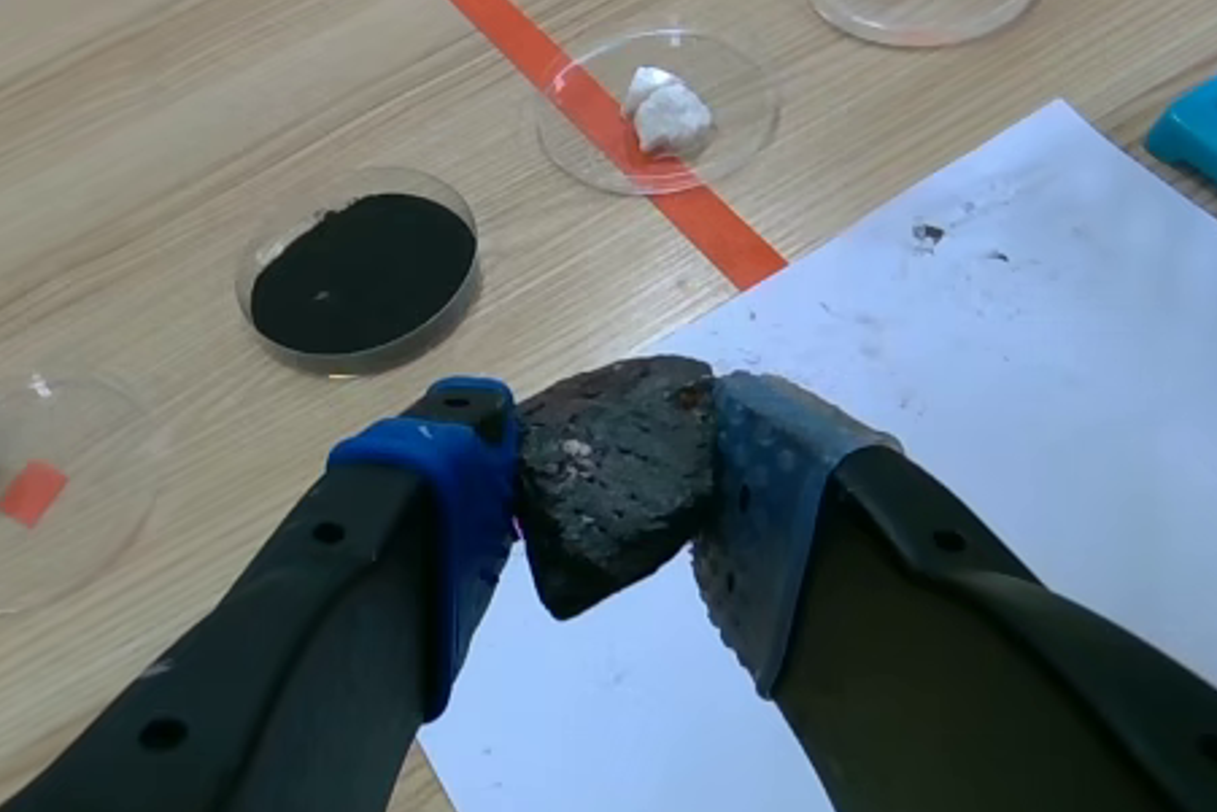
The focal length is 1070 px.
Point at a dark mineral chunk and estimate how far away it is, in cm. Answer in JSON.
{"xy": [619, 438], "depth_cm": 12.0}
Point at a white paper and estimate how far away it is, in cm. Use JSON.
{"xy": [1134, 395], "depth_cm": 31.2}
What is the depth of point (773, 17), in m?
0.429
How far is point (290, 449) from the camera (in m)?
0.352
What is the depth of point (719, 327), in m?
0.348
